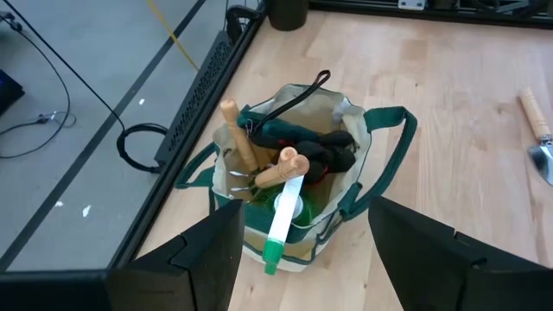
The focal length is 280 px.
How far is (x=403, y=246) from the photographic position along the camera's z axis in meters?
0.082

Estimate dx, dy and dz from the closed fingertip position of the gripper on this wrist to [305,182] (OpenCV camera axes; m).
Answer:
(0.018, 0.006, 0.184)

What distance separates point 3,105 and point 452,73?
2590mm

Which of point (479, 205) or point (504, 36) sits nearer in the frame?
point (479, 205)

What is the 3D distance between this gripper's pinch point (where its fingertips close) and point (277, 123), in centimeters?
17.1

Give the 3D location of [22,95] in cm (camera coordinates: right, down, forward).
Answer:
(-179.5, -44.4, 194.3)

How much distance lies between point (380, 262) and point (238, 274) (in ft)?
0.585

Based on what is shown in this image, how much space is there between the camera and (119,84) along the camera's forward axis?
187.8 cm

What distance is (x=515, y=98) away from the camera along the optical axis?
0.450 metres

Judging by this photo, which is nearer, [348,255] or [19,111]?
[348,255]

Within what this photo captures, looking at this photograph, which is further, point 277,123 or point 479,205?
point 479,205

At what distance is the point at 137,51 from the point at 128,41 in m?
0.179

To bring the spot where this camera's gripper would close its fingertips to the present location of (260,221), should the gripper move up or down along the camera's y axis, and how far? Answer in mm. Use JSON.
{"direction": "down", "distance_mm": 36}

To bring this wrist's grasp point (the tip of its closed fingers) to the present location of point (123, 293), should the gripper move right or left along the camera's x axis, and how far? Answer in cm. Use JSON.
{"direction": "left", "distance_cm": 3.1}

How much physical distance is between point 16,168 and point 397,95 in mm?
2068

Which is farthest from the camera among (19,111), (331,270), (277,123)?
(19,111)

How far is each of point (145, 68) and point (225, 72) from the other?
1695 millimetres

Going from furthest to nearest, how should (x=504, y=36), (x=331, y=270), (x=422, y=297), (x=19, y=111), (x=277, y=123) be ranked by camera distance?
(x=19, y=111) → (x=504, y=36) → (x=331, y=270) → (x=277, y=123) → (x=422, y=297)

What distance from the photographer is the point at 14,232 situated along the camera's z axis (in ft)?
4.570

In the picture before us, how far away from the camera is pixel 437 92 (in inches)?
18.59

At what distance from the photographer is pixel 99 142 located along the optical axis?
5.392 feet

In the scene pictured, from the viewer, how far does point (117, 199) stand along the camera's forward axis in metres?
1.430

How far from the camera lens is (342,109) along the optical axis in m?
0.311

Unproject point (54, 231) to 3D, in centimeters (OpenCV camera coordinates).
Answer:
(-112.0, 36.1, 137.9)

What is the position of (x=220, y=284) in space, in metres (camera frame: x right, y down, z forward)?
(-0.016, 0.035, 0.077)

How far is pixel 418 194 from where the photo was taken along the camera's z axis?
38.4cm

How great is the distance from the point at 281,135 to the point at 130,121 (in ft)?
5.574
